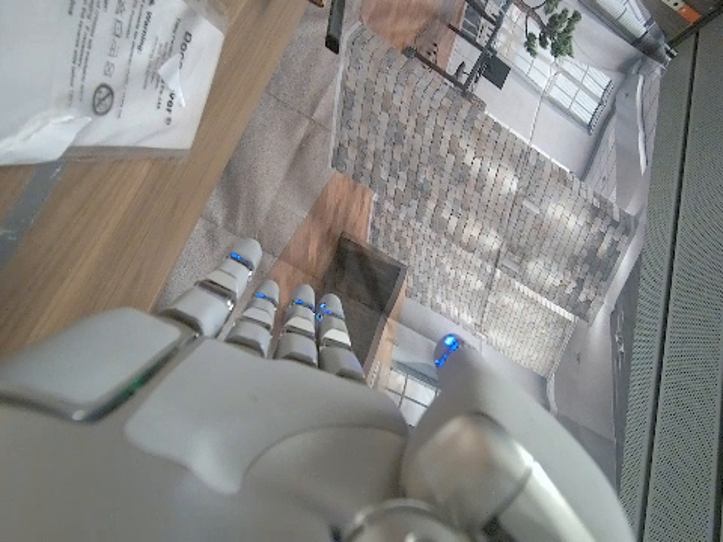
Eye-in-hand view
The range from the camera to the bag at (29, 68) is 144 mm.
As far as I can tell, the spot at pixel (618, 23) is 867 mm from the camera.
The range from the camera to the spot at pixel (469, 259) is 606 mm.
The spot at pixel (657, 234) and the bag at (29, 68) are 2020 mm apart.
